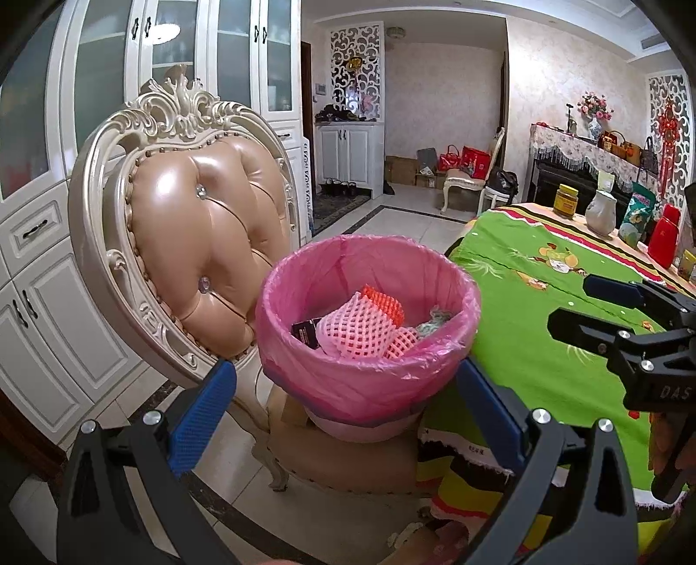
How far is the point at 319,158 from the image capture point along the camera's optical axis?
3.190m

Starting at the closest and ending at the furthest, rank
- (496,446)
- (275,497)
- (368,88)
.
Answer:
1. (496,446)
2. (275,497)
3. (368,88)

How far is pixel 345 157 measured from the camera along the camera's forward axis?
305.5cm

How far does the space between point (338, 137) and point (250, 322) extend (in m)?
3.141

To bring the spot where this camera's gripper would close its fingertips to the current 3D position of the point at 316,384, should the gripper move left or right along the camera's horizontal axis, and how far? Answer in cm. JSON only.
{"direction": "left", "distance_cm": 2.7}

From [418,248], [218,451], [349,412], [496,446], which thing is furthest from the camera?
[218,451]

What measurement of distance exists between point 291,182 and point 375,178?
9.158 ft

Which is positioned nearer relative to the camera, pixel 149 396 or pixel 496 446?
pixel 496 446

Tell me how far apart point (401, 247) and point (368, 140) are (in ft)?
9.721

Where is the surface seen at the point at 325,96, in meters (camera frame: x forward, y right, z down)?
(2.895, -0.285, -2.510)

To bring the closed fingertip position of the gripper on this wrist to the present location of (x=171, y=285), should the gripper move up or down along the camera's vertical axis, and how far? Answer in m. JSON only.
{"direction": "up", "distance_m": 0.035}

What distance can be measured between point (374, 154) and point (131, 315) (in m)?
3.242

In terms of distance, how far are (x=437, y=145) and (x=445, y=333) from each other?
4.061 metres

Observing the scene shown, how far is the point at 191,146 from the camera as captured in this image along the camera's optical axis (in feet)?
1.111

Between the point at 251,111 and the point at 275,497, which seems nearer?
the point at 251,111

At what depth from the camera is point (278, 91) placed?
1.357m

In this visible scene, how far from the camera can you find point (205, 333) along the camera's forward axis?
328mm

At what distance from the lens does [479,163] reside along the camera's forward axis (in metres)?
2.370

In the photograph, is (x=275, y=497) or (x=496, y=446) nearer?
(x=496, y=446)

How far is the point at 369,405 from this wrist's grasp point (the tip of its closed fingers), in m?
0.116

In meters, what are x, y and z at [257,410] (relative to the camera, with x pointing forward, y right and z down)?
(0.431, -0.163, 0.225)

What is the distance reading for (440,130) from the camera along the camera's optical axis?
3290mm

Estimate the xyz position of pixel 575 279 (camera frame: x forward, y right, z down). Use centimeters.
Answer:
(36.3, 42.3, -1.2)

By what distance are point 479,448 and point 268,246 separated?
0.449m

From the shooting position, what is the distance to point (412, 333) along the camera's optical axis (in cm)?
31.1

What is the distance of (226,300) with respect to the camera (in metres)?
0.370

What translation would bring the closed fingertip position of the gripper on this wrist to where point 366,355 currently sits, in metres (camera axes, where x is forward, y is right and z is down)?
(0.149, 0.020, 0.039)
